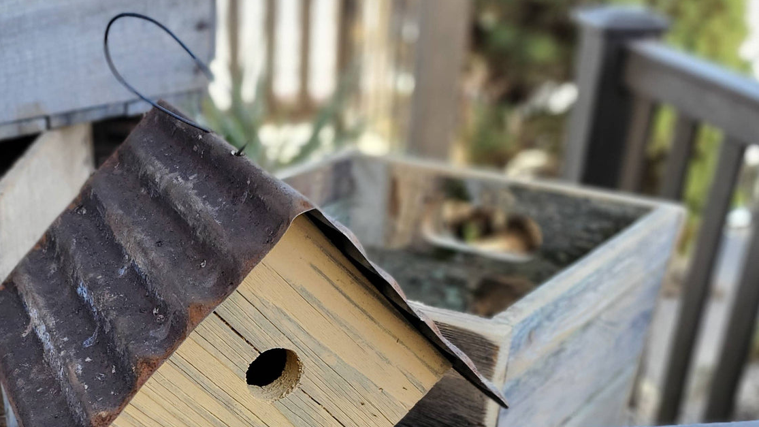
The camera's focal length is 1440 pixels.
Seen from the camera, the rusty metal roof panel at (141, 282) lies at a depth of 79 centimeters.
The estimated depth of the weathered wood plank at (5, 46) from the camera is 105 centimeters.
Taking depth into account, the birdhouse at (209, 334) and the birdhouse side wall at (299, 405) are 7 centimeters apart.
